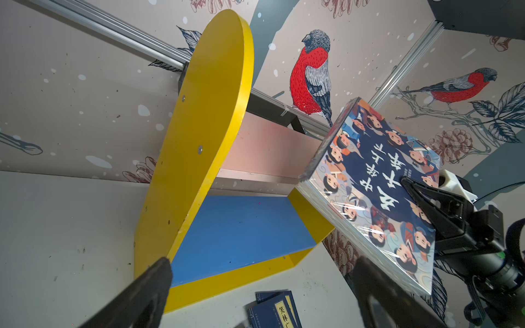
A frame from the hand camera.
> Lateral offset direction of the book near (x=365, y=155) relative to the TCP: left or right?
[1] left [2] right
2
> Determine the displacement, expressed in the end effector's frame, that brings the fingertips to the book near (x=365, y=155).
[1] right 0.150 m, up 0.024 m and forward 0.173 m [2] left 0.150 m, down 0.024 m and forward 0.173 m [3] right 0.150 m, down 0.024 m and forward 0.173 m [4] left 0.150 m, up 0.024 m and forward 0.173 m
3
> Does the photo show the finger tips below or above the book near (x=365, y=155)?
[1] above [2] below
2
